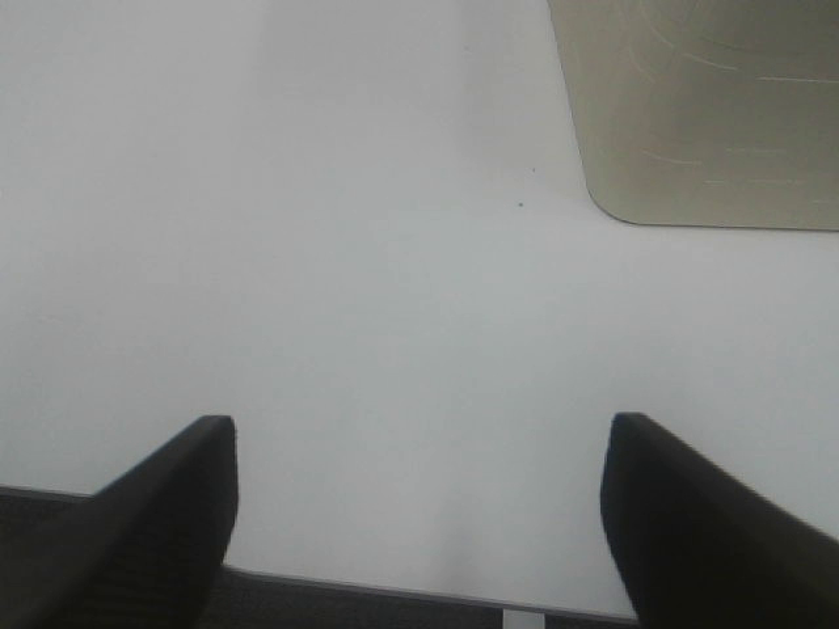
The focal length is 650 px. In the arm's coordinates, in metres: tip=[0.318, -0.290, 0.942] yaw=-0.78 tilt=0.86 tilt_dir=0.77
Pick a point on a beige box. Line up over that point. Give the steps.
Beige box: at (708, 105)
Where the gripper would land: (400, 575)
Offset right in the picture ≈ 0.154 m
Offset up in the picture ≈ 0.213 m
Picture right, in the arm's axes = (cos(yaw), sin(yaw)) = (cos(-0.78), sin(-0.78)) = (0.711, -0.703)
Picture up, in the arm's axes = (-sin(yaw), cos(yaw)) = (0.703, 0.711)
Move = offset right · picture right + offset up · picture up = 0.154 · (0.711, -0.703) + 0.213 · (0.703, 0.711) = (0.259, 0.043) m
Goal = tip + move = (0.318, -0.290) + (0.259, 0.043) = (0.577, -0.247) m
Distance to move = √(0.259² + 0.043²) = 0.263 m
Lined up before the move (within 0.02 m)? 0.263 ≥ 0.02, so no
